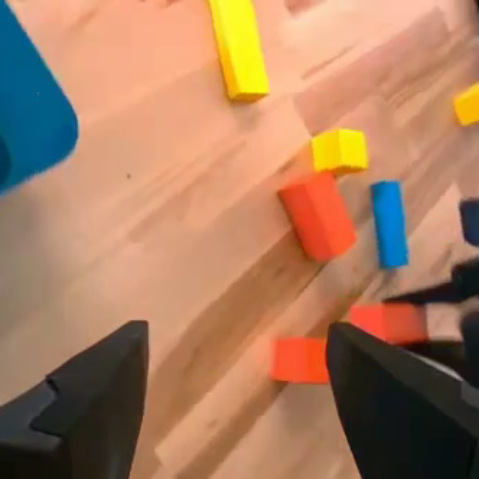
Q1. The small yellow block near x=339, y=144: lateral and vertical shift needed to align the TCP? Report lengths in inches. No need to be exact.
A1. 4 inches to the right and 1 inch up

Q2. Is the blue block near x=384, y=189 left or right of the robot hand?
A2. right

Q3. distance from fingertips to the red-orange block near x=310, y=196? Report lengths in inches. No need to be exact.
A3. 10 inches

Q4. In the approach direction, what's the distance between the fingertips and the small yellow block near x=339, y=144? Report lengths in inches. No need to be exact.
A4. 11 inches

